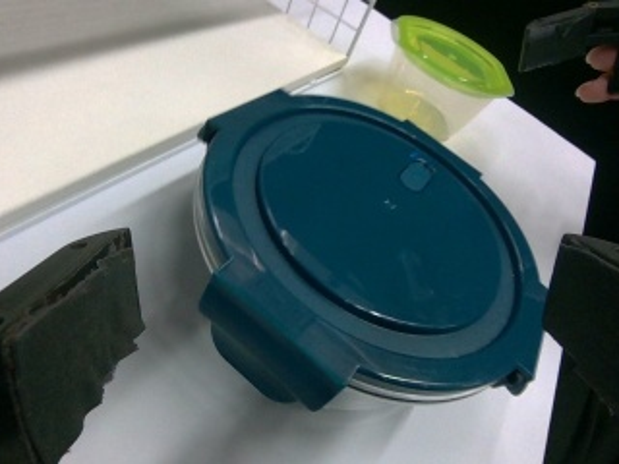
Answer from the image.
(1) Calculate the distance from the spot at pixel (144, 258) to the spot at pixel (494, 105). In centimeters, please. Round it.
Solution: 42 centimeters
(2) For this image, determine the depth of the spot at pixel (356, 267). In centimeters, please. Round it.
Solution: 15 centimeters
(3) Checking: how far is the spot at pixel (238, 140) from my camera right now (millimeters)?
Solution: 167 millimeters
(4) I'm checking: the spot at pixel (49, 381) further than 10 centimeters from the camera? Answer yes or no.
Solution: no
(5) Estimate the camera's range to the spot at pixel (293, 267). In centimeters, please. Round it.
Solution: 14 centimeters
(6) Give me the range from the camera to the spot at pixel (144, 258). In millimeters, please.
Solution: 193 millimeters
